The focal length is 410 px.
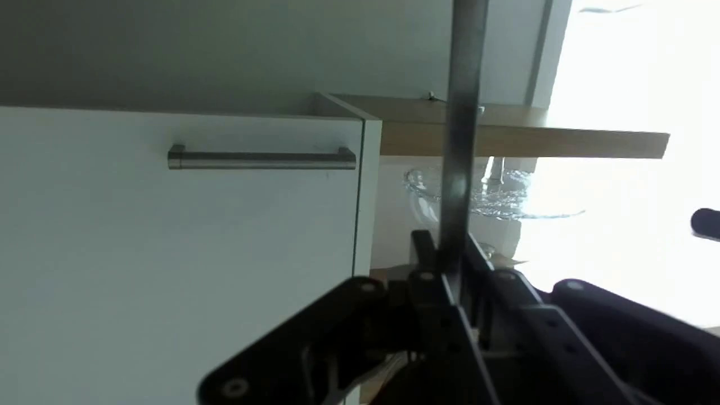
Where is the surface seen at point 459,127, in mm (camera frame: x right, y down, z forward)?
(30, -23, 128)

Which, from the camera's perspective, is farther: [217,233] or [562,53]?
[562,53]

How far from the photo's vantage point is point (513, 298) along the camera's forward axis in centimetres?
10.8

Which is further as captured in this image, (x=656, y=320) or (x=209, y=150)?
(x=209, y=150)

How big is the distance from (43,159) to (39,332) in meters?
0.180

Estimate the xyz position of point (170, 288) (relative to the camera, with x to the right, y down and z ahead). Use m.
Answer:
(-0.199, 0.088, 0.430)

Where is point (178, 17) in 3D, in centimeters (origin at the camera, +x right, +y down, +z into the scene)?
(-27.8, -28.2, 62.4)

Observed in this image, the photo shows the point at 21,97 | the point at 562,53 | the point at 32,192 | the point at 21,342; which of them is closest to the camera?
the point at 32,192

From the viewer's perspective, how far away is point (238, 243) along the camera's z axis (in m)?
0.432

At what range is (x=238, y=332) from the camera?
0.470 metres

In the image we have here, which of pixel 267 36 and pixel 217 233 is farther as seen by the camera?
pixel 267 36

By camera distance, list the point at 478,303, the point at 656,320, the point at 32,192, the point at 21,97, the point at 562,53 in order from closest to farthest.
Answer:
1. the point at 656,320
2. the point at 478,303
3. the point at 32,192
4. the point at 21,97
5. the point at 562,53

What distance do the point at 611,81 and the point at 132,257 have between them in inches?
38.54

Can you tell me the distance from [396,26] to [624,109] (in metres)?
0.586

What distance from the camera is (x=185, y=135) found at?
15.01 inches

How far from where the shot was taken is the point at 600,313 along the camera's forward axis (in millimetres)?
108

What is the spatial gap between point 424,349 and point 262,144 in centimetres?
34.5

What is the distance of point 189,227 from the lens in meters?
0.413

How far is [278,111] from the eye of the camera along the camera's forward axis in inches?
28.00

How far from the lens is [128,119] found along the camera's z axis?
0.365 metres

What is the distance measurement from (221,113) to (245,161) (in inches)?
2.28

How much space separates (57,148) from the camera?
35.9 centimetres

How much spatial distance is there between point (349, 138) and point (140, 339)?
0.309 meters
